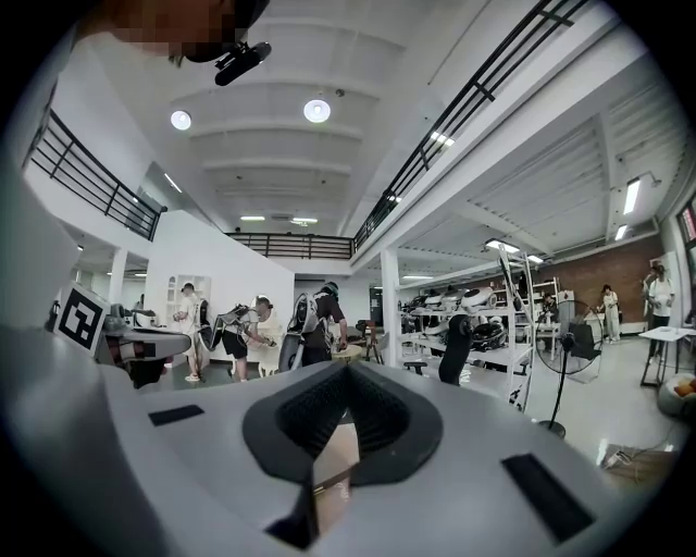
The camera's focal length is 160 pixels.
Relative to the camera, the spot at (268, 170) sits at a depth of 494 cm.
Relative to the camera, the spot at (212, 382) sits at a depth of 201 cm.
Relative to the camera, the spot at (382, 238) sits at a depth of 318 cm.
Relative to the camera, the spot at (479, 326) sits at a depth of 148 cm.
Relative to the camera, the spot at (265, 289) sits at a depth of 335 cm.
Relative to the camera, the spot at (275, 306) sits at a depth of 336 cm.
